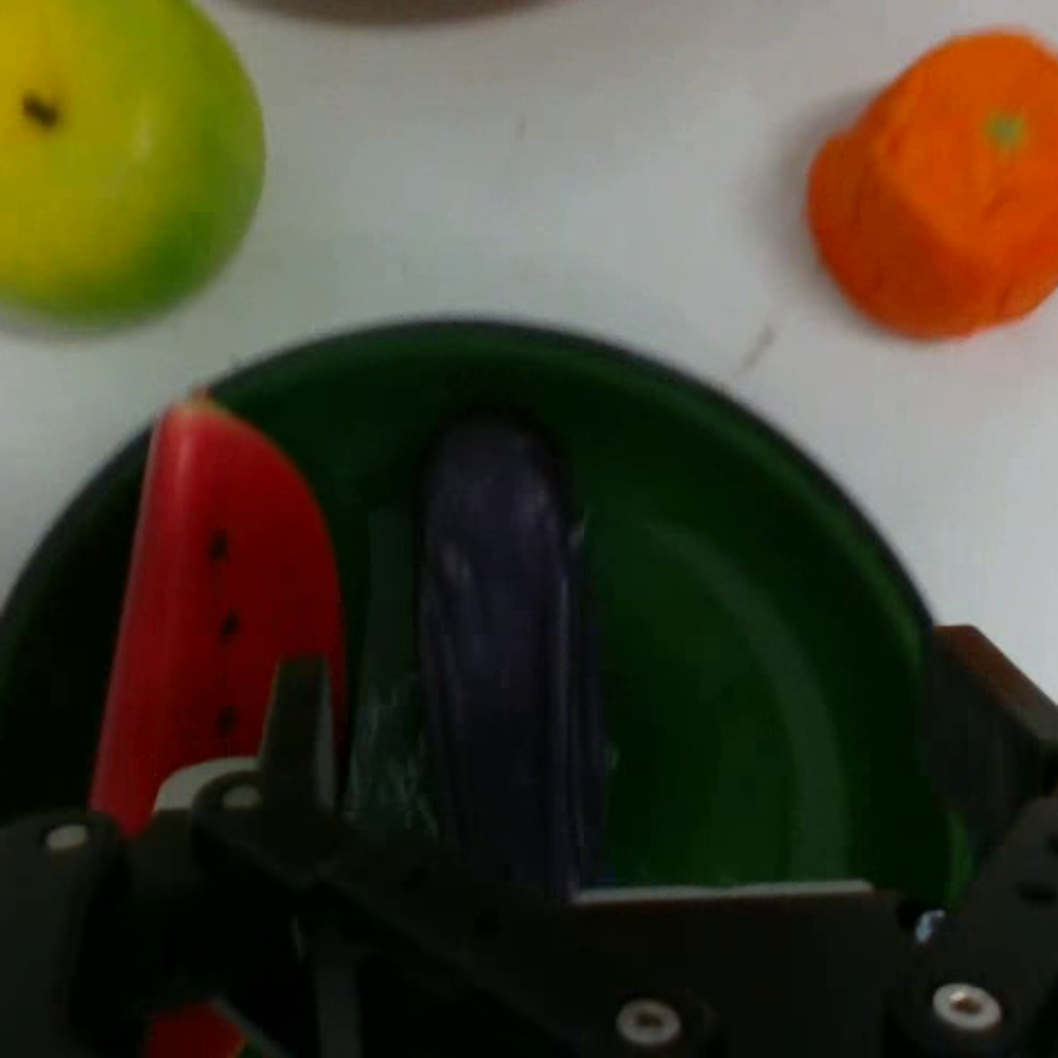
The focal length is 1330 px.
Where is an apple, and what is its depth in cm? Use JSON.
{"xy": [71, 146], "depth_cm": 28.2}
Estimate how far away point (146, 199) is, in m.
0.289
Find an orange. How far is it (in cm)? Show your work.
Location: (955, 175)
Edges: (878, 93), (1056, 288)
Apparent size = √((1056 - 878)² + (288 - 93)²) = 264 px
Real size ≈ 5.4 cm
Distance = focal length × real size / apparent size = 1330 × 5.4 / 264 = 27.2 cm
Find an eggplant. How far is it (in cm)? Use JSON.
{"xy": [503, 620], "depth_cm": 28.0}
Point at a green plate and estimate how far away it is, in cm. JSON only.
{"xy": [759, 417], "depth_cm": 28.7}
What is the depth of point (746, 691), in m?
0.303
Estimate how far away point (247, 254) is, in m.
0.332
